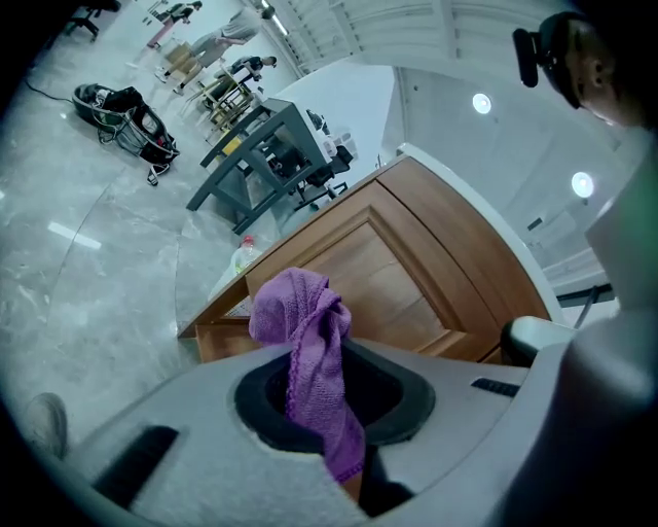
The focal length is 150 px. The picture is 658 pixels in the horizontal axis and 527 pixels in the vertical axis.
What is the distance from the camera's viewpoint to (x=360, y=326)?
0.581 ft

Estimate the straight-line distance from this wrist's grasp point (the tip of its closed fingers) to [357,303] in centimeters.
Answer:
8.3

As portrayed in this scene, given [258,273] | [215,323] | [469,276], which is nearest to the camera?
[469,276]

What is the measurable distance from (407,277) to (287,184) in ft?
2.907

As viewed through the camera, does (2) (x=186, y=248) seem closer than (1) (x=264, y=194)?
Yes

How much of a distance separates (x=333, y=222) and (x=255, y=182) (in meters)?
1.229

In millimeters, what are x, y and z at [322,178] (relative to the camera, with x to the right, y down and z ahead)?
(-82, -1129, 2020)

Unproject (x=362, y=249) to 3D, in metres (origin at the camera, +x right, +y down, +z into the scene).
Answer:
(0.046, -0.013, 0.206)

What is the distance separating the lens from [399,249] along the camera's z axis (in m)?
0.182

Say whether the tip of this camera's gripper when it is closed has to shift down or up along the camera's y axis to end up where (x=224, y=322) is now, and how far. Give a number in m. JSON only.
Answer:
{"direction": "down", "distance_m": 0.135}

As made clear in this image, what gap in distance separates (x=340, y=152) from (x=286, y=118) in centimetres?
201.3

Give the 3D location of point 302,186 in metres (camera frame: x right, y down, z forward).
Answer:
(-0.387, -1.103, 2.214)

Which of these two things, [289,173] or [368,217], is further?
[289,173]

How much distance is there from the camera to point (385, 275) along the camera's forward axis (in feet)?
0.605

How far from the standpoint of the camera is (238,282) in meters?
0.276

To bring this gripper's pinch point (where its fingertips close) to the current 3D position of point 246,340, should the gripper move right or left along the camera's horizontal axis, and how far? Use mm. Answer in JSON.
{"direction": "left", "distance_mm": 273}

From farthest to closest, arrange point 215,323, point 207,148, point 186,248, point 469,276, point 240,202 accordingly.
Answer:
point 207,148 → point 240,202 → point 186,248 → point 215,323 → point 469,276

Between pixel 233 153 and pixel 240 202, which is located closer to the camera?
pixel 233 153

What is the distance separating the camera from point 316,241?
229 mm

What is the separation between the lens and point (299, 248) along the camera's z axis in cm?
23.6

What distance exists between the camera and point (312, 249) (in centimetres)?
22.9

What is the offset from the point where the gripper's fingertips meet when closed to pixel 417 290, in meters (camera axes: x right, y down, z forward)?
(0.096, -0.017, 0.054)

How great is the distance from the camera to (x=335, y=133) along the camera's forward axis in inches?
115.01

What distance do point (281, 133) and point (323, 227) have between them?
95.6cm

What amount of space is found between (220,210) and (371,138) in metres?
4.354

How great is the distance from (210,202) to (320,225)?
3.392 ft

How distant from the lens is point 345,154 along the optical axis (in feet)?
7.249
